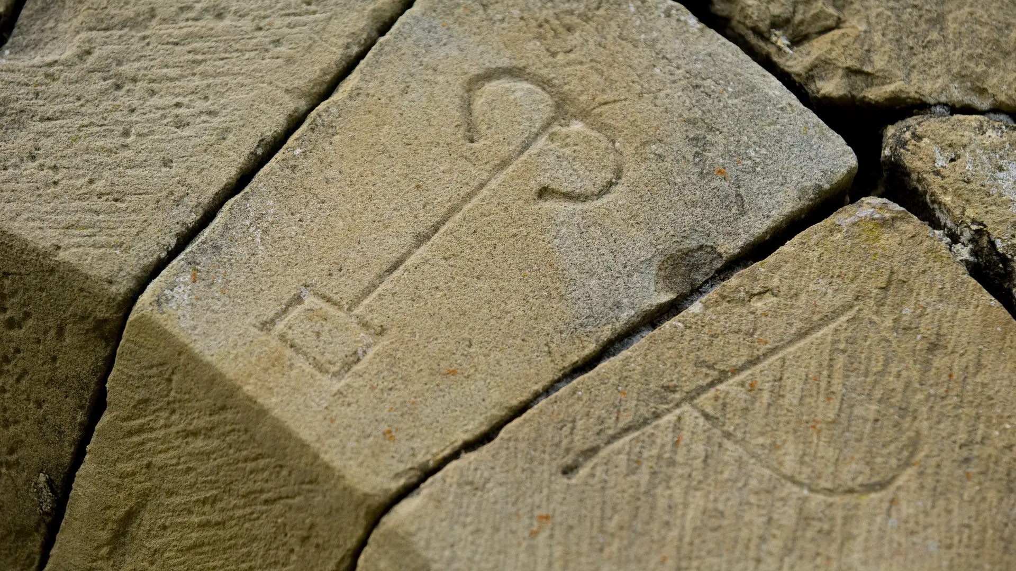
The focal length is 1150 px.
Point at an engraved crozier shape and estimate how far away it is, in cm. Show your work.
Pixel: (498, 132)
Edges: (303, 355), (568, 120)
Apparent span = sqrt((568 - 303)**2 + (355 - 120)**2) = 354 px
True span ~ 12.8 cm
Distance = focal length * true span / apparent span = 1150 * 12.8 / 354 = 41.6 cm
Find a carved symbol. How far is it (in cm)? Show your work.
Pixel: (789, 471)
Edges: (564, 466), (917, 441)
Apparent span = sqrt((917 - 564)**2 + (466 - 441)**2) = 354 px
True span ~ 11.2 cm
Distance = focal length * true span / apparent span = 1150 * 11.2 / 354 = 36.4 cm
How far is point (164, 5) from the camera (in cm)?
46.0
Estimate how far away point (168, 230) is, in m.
0.408
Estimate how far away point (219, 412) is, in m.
0.384
